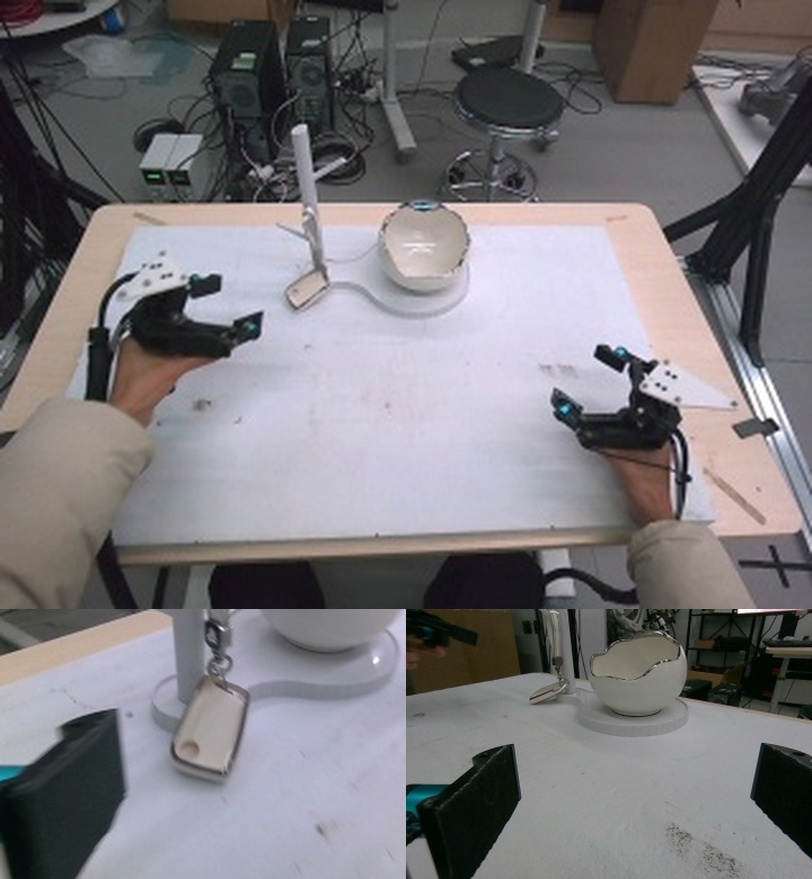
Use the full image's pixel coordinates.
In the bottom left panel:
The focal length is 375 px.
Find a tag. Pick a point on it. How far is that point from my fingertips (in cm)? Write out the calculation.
Where the fingertips would meet: at (281, 733), depth ≈ 11.4 cm
Tag: at (212, 728), depth ≈ 24.1 cm
Ahead = object depth - fingertip depth = 24.1 - 11.4 = 12.7 cm
Right of the fingertips ≈ -3.4 cm
Down from the fingertips ≈ 0.5 cm
Distance = √(ahead² + right² + down²) = √(12.7² + (-3.4)² + 0.5²) = 13.2 cm
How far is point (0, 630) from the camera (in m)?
1.485
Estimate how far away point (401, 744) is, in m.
0.271
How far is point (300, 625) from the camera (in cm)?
29.9
